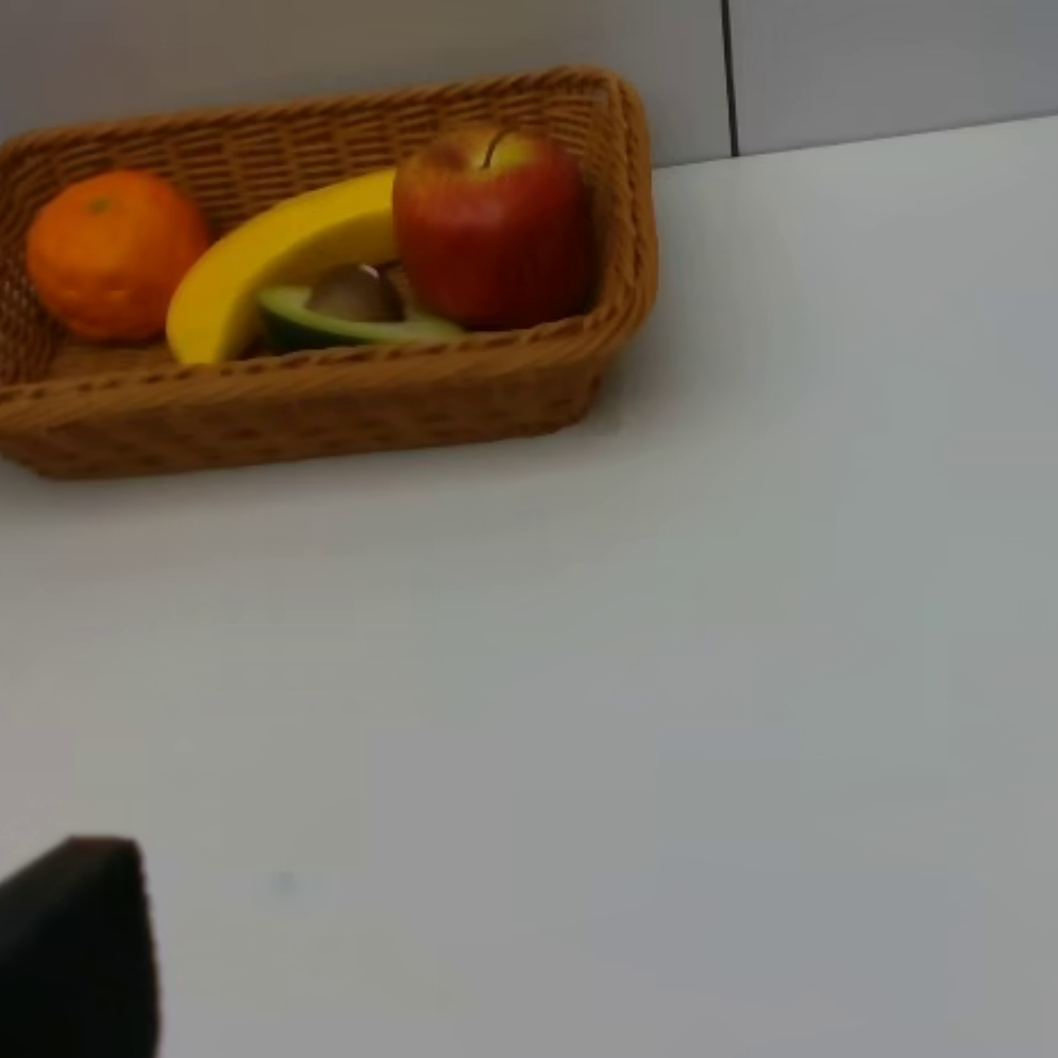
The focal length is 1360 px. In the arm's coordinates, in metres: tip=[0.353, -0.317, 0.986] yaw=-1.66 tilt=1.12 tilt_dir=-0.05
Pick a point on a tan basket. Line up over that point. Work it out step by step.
Tan basket: at (291, 398)
Spot straight below the gripper: below the image
Gap right in the image ~ -0.149 m
Gap up in the image ~ 0.306 m
Image right, in the arm's axes = (cos(yaw), sin(yaw)) = (cos(-1.66), sin(-1.66)) = (-0.089, -0.996)
Image up, in the arm's axes = (-sin(yaw), cos(yaw)) = (0.996, -0.089)
Move = gap right * image right + gap up * image up = -0.149 * (-0.089, -0.996) + 0.306 * (0.996, -0.089) = (0.318, 0.121) m
Goal = tip + move = (0.353, -0.317) + (0.318, 0.121) = (0.671, -0.196) m
Length of the move = sqrt(0.318**2 + 0.121**2) = 0.340 m
Lined up already (within 0.02 m)? 0.340 >= 0.02, so no
